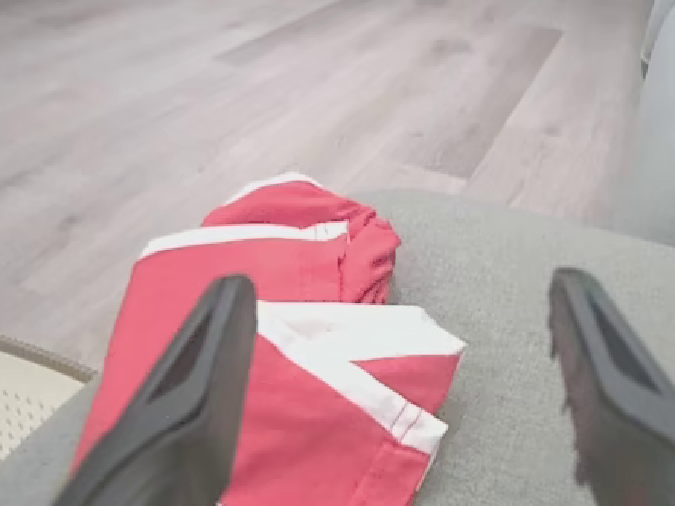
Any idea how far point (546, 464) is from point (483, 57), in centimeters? 187.5 cm
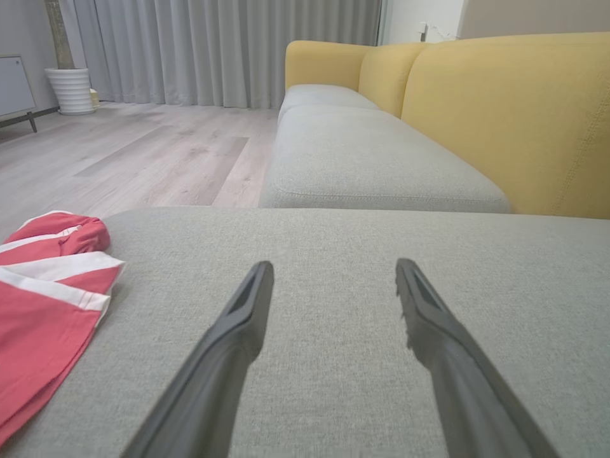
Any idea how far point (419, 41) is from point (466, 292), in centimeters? 237.5 cm
